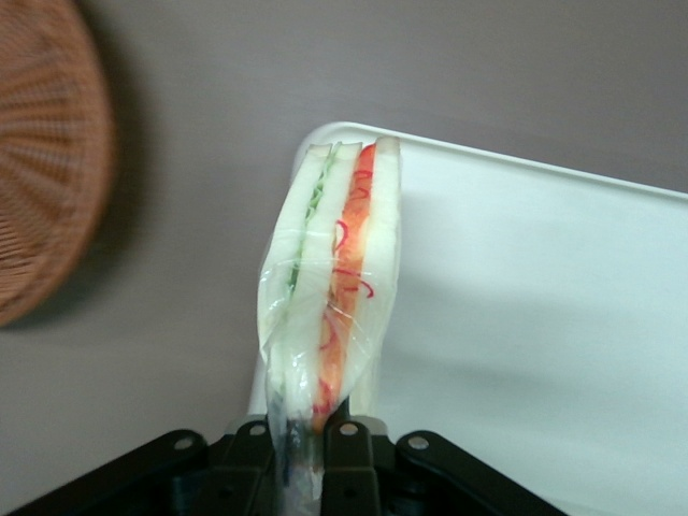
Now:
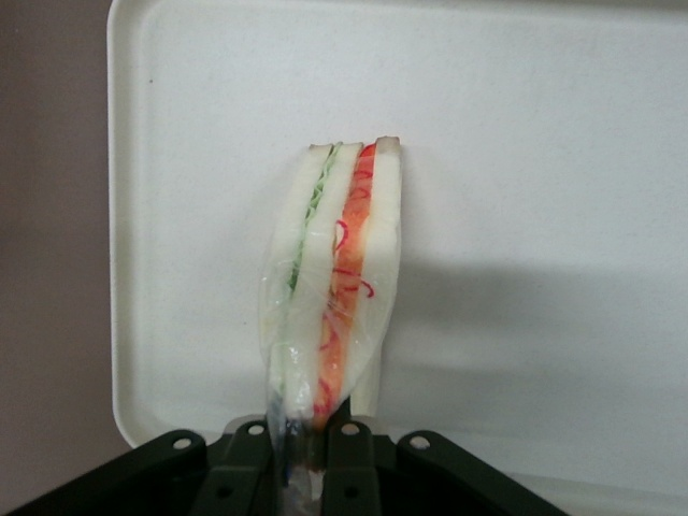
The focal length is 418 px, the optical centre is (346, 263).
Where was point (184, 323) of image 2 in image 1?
hidden
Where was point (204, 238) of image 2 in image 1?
hidden
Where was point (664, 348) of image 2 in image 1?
[651, 418]
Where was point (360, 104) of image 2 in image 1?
[463, 227]
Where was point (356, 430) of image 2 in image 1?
on the gripper
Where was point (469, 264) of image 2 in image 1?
[522, 344]
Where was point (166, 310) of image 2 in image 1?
hidden
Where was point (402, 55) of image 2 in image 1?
[497, 199]
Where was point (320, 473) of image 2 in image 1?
moved
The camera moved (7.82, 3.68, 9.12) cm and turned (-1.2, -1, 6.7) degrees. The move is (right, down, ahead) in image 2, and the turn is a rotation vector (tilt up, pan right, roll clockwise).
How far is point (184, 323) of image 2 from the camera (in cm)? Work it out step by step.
In image 1: hidden, so can't triangulate
Depth ~ 23.7 cm
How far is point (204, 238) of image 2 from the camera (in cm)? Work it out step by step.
In image 1: hidden, so can't triangulate
Depth ~ 22.6 cm
